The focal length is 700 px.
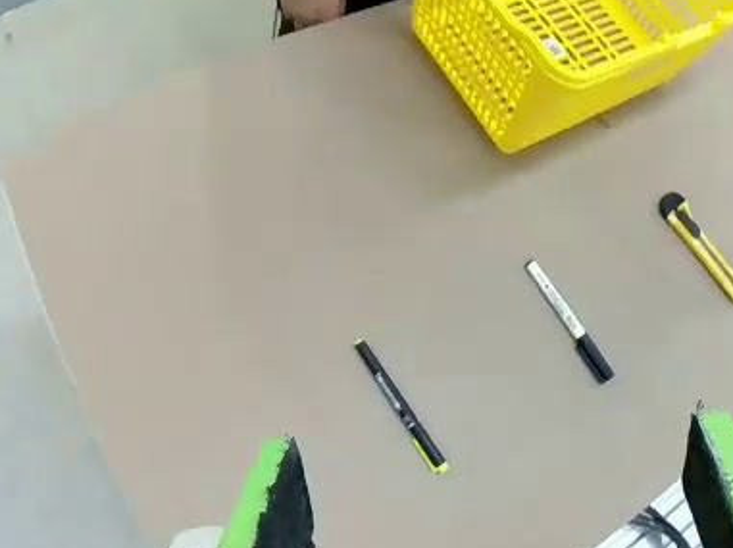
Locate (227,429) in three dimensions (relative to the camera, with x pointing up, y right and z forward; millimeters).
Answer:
(-130, -117, 568)

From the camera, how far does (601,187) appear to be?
70.9cm

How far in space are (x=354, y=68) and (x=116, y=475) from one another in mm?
463

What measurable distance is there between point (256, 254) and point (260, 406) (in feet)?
0.450

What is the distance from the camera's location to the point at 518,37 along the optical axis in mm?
525

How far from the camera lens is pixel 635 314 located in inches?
26.07

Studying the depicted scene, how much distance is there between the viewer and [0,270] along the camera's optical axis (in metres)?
1.468

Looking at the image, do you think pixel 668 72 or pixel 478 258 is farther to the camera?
pixel 668 72

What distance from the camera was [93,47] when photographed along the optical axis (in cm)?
172.9

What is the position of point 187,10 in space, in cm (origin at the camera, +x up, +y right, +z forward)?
(72.6, -51.5, 181.6)

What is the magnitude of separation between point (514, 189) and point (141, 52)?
1395 millimetres

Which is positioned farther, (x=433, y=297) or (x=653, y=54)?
(x=433, y=297)

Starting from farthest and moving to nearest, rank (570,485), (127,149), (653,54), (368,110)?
(368,110) → (127,149) → (570,485) → (653,54)

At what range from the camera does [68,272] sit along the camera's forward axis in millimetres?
593

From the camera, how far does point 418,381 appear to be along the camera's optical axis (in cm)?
60.6

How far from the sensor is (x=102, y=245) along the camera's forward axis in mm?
606

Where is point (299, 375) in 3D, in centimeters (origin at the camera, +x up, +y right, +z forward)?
(-8.7, -5.9, 59.3)

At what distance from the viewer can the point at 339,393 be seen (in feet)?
1.945

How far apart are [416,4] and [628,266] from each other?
1.140 feet

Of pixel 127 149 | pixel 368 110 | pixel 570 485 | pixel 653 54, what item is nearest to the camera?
pixel 653 54

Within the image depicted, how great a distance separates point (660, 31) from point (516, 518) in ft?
1.920

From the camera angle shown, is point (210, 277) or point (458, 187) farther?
point (458, 187)

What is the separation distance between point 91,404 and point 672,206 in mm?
614
